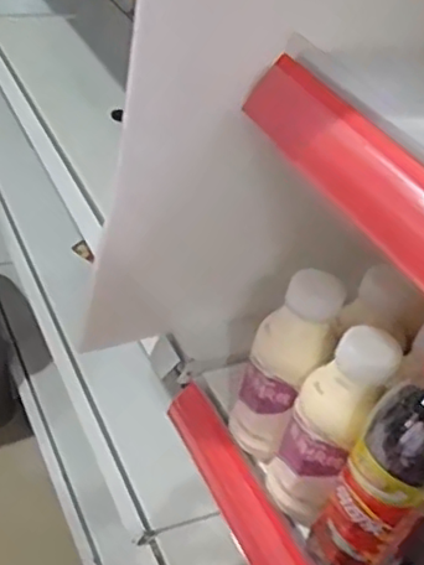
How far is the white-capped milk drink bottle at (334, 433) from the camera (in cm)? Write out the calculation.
Edge pixels: (379, 328), (280, 509)
Physical size ≈ 15.2 cm
Apparent size = √((379 - 280)² + (509 - 328)²) = 206 px
Focal length ≈ 710 px
Depth = focal length × physical size / apparent size = 710 × 15.2 / 206 = 52.4 cm
